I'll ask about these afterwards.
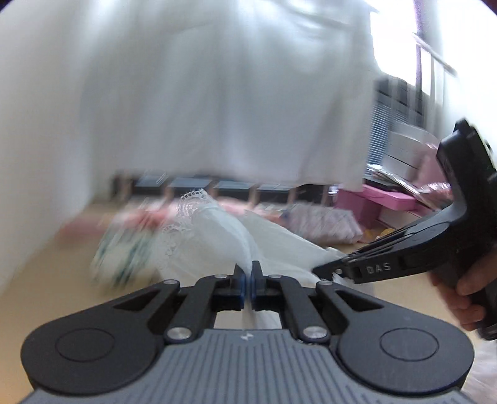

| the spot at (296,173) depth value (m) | 0.713 |
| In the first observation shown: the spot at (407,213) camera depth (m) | 0.576 |
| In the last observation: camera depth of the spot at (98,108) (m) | 0.488 |
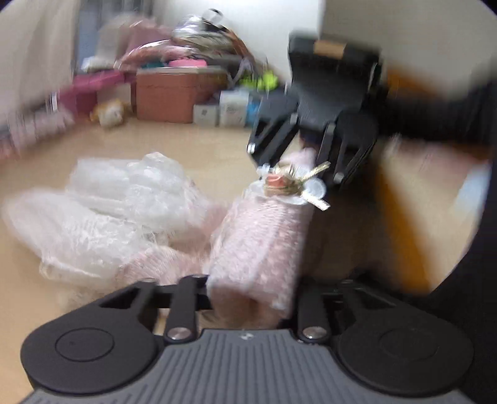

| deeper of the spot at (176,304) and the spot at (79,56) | spot at (79,56) |
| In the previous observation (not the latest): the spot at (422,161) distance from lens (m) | 0.603 |
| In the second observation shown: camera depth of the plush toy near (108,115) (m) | 0.484 |
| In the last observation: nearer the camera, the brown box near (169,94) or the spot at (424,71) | brown box near (169,94) |
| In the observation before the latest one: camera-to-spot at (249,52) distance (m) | 0.528 |
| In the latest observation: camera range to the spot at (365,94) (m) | 0.206 |
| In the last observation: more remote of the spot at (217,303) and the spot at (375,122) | spot at (375,122) |
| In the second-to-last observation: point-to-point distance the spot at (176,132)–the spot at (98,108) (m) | 0.243 |
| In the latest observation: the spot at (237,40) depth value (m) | 0.734 |
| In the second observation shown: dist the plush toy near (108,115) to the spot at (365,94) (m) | 0.569 |
